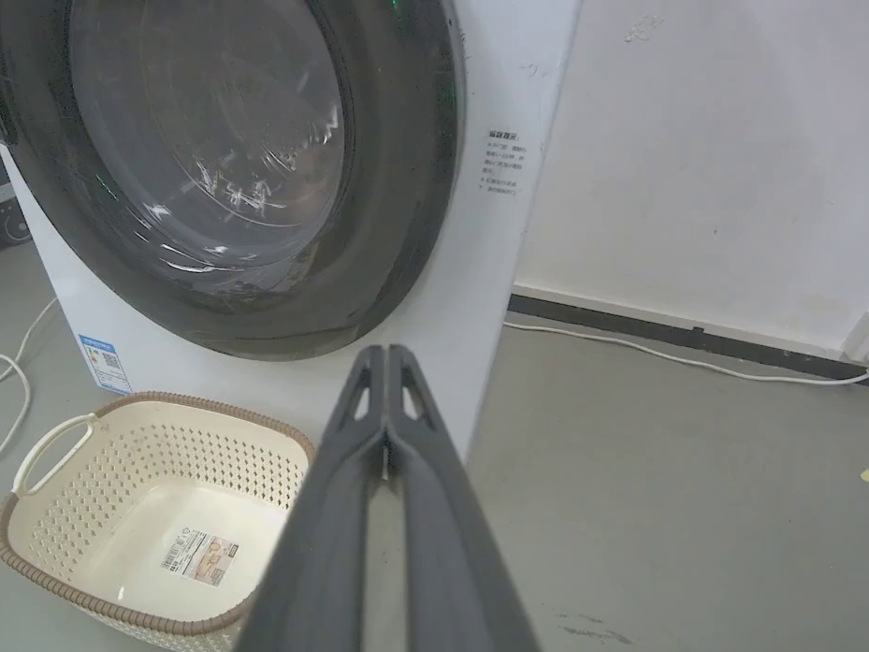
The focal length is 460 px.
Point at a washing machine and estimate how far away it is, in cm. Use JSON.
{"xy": [270, 151], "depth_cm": 44.6}
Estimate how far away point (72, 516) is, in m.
0.53
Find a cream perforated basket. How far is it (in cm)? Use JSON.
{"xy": [141, 529], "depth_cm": 58.4}
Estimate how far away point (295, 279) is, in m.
0.44
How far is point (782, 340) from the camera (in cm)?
85.2
